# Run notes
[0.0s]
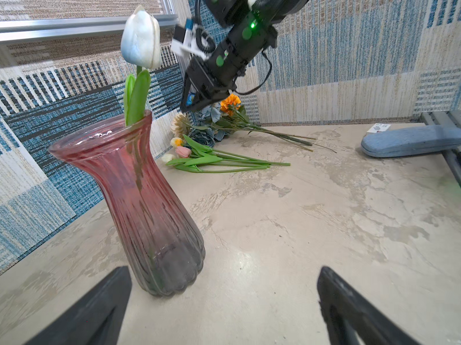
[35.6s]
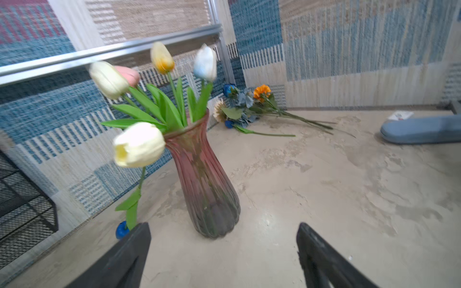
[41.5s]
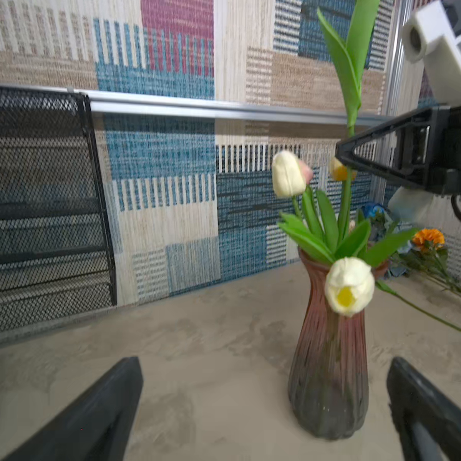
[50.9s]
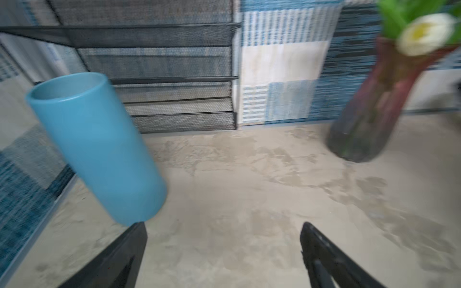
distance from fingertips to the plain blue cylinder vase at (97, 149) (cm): 17
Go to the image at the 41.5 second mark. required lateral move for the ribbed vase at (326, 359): right
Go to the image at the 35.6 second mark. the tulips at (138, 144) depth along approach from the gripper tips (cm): 5
